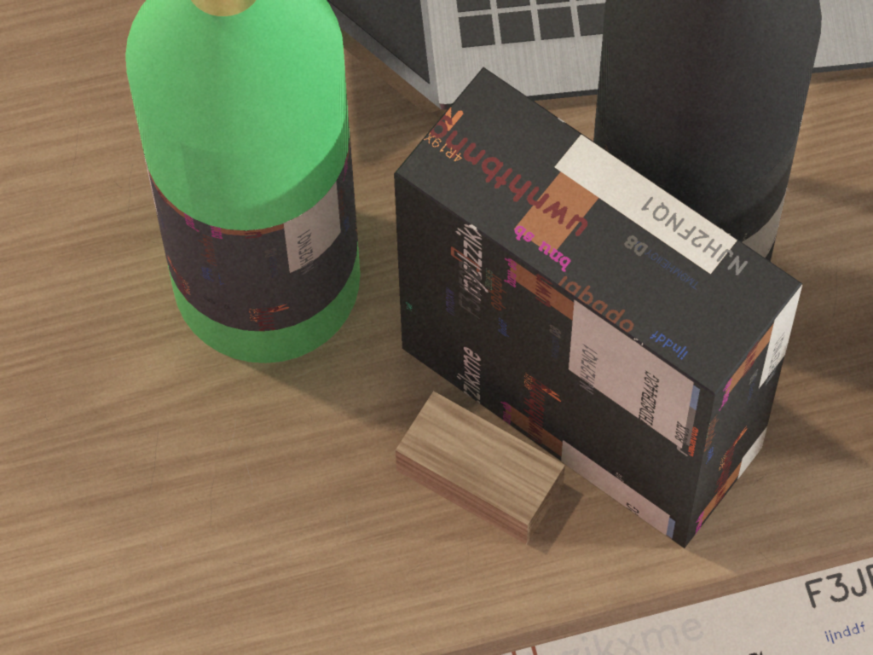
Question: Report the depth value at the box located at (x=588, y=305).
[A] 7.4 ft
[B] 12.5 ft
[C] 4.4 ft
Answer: [C] 4.4 ft

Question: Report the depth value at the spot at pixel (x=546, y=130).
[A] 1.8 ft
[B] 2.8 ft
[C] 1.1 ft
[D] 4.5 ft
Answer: [D] 4.5 ft

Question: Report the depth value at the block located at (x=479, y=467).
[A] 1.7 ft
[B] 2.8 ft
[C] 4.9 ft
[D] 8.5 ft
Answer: [C] 4.9 ft

